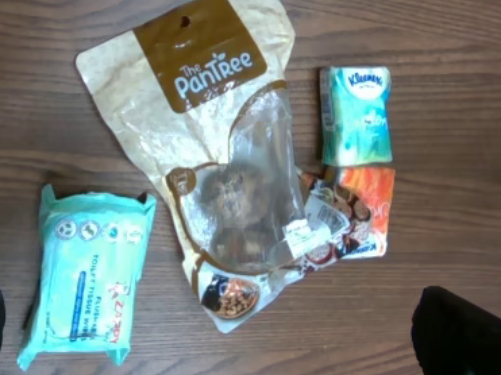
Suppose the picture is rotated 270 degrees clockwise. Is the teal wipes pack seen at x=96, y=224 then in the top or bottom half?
bottom
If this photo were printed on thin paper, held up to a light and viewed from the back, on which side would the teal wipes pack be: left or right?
right
